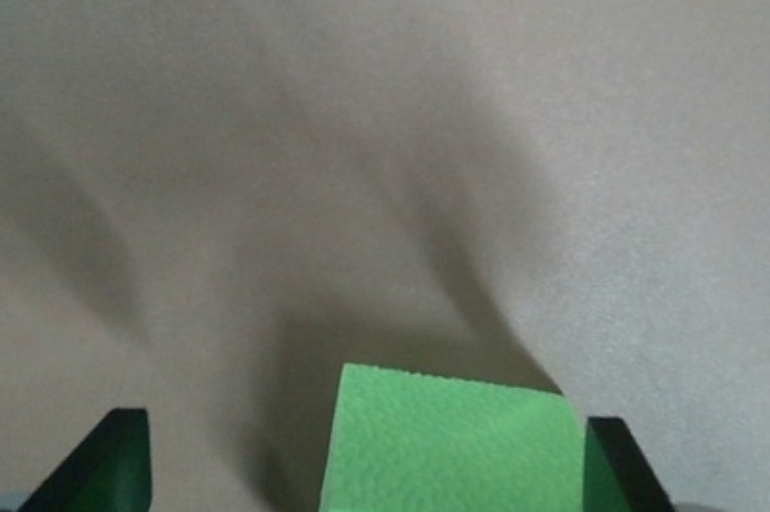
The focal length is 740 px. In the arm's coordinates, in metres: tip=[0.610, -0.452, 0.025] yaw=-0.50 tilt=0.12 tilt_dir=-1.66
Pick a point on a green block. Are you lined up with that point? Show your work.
Green block: at (448, 491)
Going straight down, the gripper lands at: (368, 454)
Offset right in the picture ~ 0.017 m
Offset up in the picture ~ -0.001 m
Picture right, in the arm's axes = (cos(yaw), sin(yaw)) = (cos(-0.50), sin(-0.50)) = (0.878, -0.479)
Picture up, in the arm's axes = (-sin(yaw), cos(yaw)) = (0.479, 0.878)
Move = offset right * picture right + offset up * picture up = 0.017 * (0.878, -0.479) + (-0.001) * (0.479, 0.878) = (0.014, -0.009) m
New position = tip + move = (0.610, -0.452) + (0.014, -0.009) = (0.624, -0.461) m
Length of the move = sqrt(0.014**2 + (-0.009)**2) = 0.017 m
Lined up (within 0.02 m)? 0.017 < 0.02, so yes
